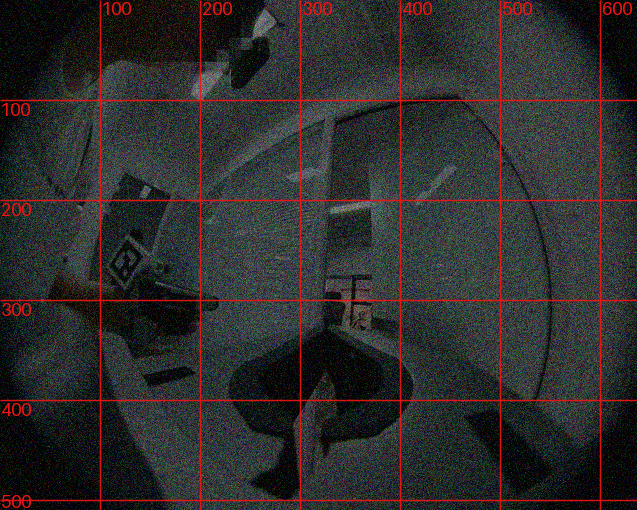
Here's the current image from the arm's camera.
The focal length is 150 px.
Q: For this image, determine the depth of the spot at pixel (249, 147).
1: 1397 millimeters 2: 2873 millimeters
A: 1: 1397 millimeters
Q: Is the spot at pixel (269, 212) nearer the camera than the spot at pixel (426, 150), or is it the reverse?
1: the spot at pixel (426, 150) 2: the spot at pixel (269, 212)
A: 1: the spot at pixel (426, 150)
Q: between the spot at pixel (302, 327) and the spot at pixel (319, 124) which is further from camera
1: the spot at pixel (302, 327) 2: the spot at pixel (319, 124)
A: 2: the spot at pixel (319, 124)
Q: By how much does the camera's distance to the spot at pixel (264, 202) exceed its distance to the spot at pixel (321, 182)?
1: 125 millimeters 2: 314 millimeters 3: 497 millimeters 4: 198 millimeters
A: 4: 198 millimeters
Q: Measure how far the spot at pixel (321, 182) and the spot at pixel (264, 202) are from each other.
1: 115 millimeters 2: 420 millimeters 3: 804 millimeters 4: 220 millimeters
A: 2: 420 millimeters
